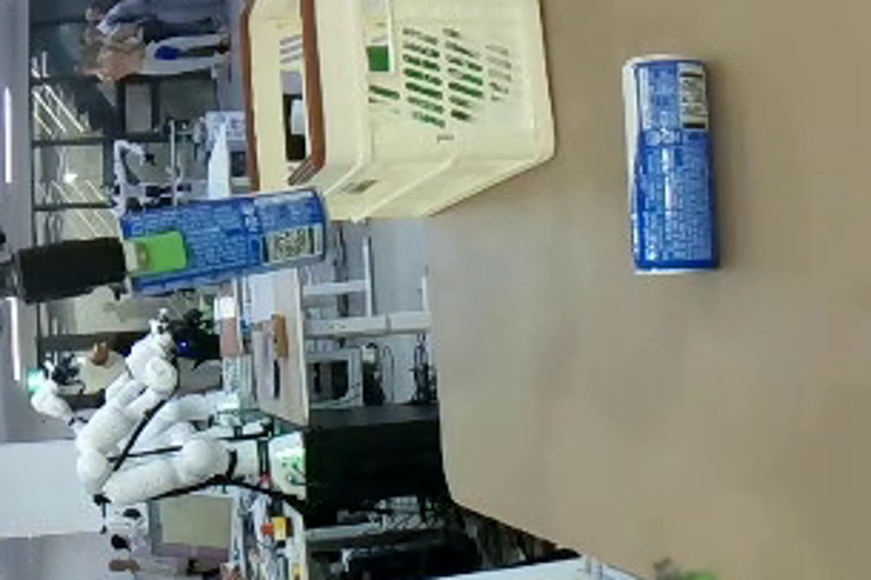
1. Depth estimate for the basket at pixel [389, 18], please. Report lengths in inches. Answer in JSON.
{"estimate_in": 31.2}
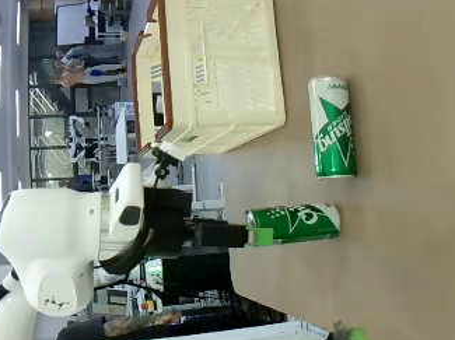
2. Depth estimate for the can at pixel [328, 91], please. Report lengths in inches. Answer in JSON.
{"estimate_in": 24.3}
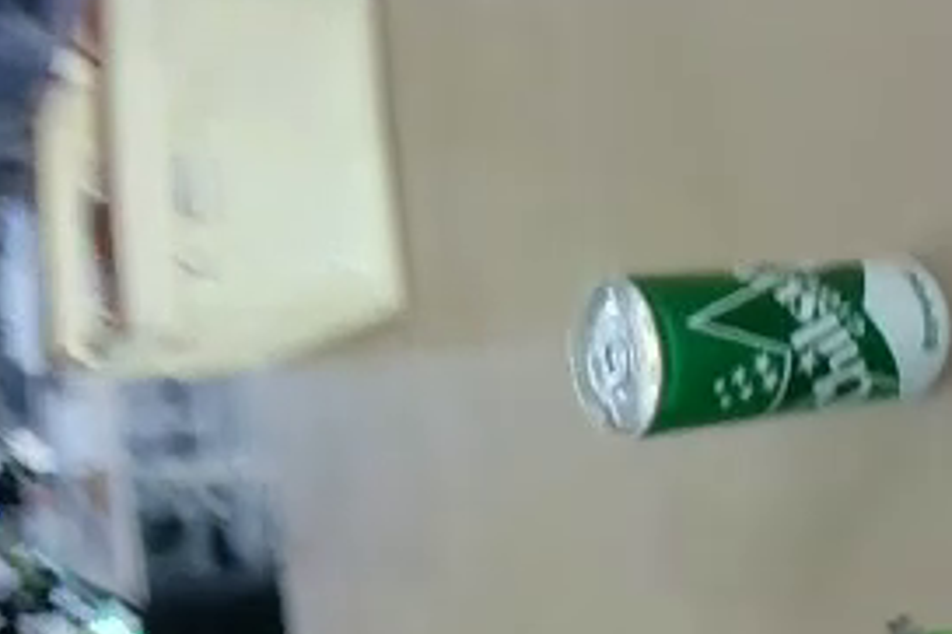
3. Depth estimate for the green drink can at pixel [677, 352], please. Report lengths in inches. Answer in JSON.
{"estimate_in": 15.0}
